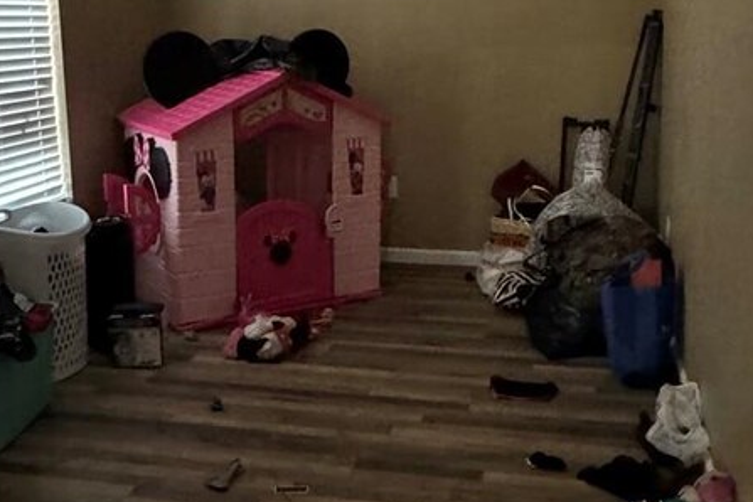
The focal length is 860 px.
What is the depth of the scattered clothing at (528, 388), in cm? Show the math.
Endpoints: (488, 386), (558, 394)
Actual size ~ 25.2 cm
Apparent size = sqrt((558 - 488)**2 + (394 - 386)**2) = 70 px
Depth = focal length * actual size / apparent size = 860 * 25.2 / 70 = 309.6 cm
